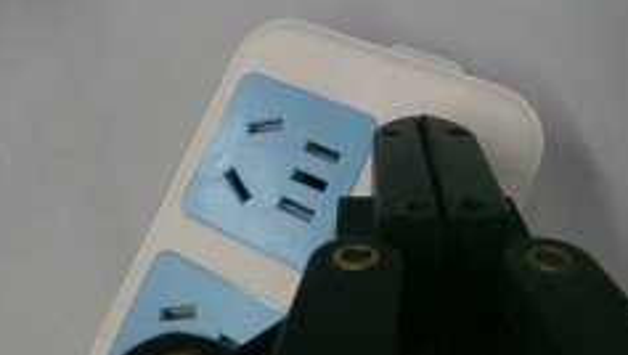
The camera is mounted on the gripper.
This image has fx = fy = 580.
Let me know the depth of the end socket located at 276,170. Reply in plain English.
Around 12.1cm.
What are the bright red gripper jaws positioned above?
The jaws are black, not red; they're above a power strip.
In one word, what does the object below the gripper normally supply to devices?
Electricity.
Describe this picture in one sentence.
A black gripper is held over a white power strip with light blue socket panels, lying on a plain grey surface.
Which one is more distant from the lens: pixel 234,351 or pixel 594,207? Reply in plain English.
My answer is pixel 594,207.
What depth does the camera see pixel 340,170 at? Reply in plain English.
The depth is 11.7cm.
